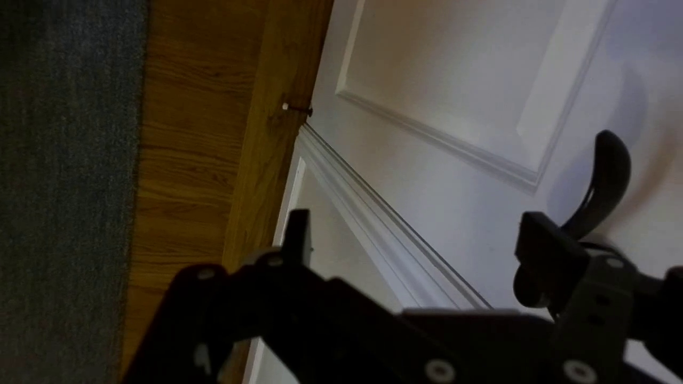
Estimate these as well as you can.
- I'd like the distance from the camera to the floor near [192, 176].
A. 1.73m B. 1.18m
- B
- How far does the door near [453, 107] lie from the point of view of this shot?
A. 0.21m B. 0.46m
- B
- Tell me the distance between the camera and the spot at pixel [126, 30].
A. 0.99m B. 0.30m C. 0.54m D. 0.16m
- A
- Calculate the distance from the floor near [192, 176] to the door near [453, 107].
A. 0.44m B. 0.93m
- B
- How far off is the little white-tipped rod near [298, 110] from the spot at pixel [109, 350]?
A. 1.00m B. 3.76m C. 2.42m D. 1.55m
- A
